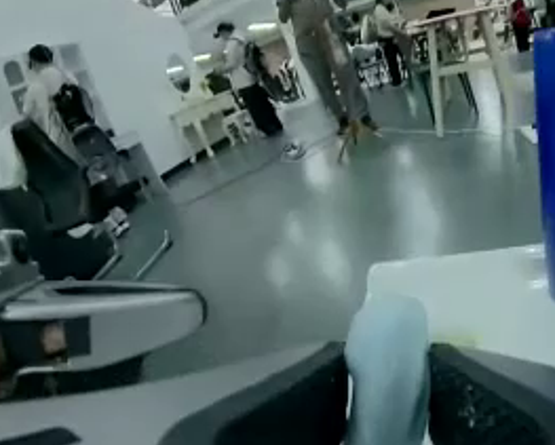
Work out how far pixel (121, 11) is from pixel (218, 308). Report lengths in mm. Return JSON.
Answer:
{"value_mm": 4263}
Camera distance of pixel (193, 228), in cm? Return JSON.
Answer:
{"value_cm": 229}
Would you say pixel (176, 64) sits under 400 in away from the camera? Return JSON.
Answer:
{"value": true}
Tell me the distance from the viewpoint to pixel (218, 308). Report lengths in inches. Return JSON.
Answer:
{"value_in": 53}
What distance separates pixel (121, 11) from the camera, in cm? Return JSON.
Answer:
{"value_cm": 372}
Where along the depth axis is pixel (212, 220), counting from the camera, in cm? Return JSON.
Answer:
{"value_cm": 227}
